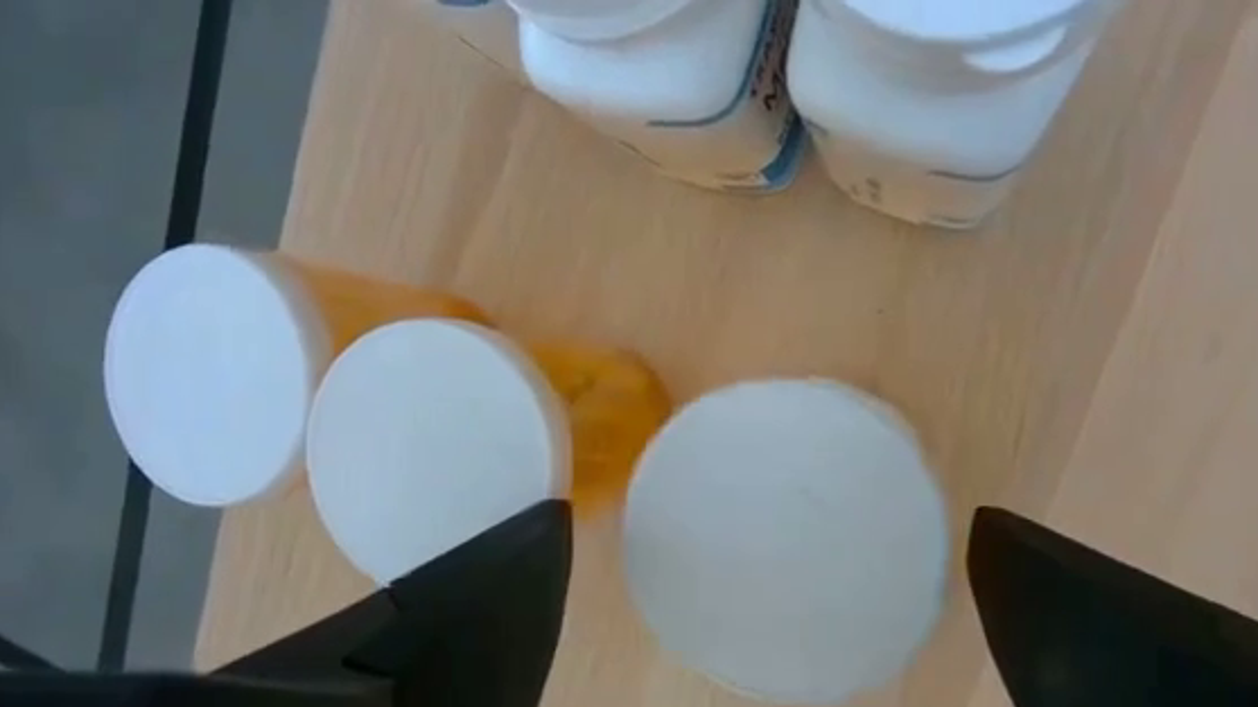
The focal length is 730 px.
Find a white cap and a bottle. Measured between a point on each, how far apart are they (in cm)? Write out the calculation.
White cap: pixel (787, 543), depth: about 9.8 cm
Bottle: pixel (662, 68), depth: about 10.2 cm
Offset in the image plane: about 6.8 cm
Depth offset = 10.2 - 9.8 = 0.4 cm
Distance = sqrt(offset in the image plane^2 + depth offset^2) = sqrt(6.8^2 + 0.4^2) = 6.8 cm
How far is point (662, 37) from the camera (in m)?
0.097
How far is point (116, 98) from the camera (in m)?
1.410
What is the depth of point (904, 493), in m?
0.093
